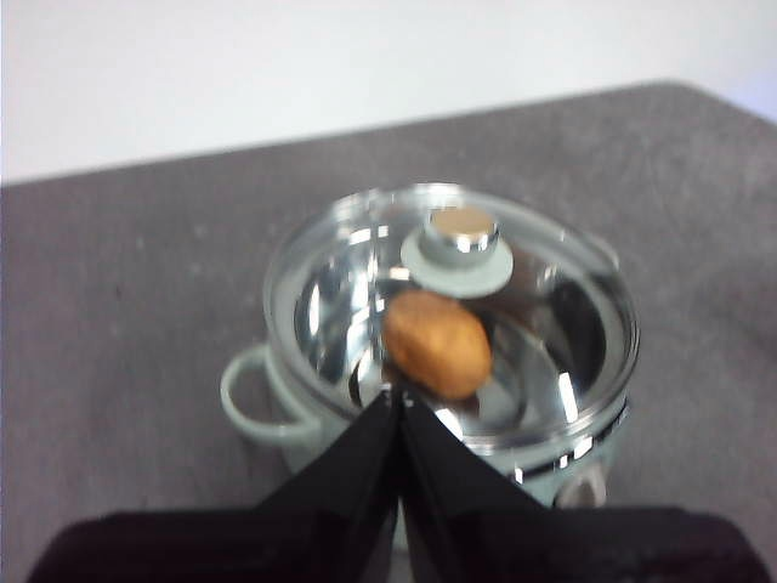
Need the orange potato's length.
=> I'd guess 3.5 in.
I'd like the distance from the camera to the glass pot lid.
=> 16.6 in, roughly.
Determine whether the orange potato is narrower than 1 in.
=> no
